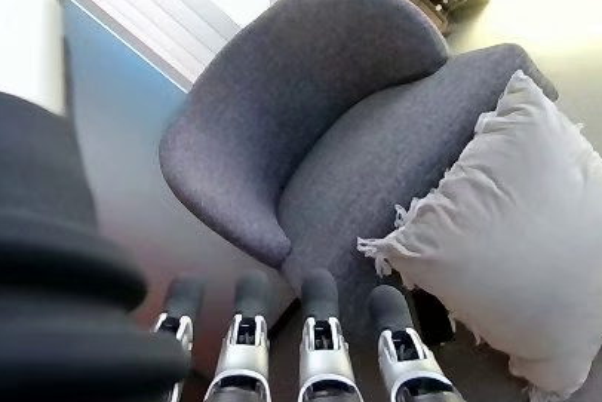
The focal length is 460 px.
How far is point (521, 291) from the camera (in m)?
0.734
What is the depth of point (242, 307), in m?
0.155
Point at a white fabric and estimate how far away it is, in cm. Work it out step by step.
Location: (534, 241)
Edges: (463, 321), (601, 160)
Size in pixels = √((601 − 463)² + (321 − 160)²) = 212 px
Real size ≈ 34.6 cm
Distance from the camera = focal length × real size / size in pixels = 460 × 34.6 / 212 = 75.1 cm
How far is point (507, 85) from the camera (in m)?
0.847
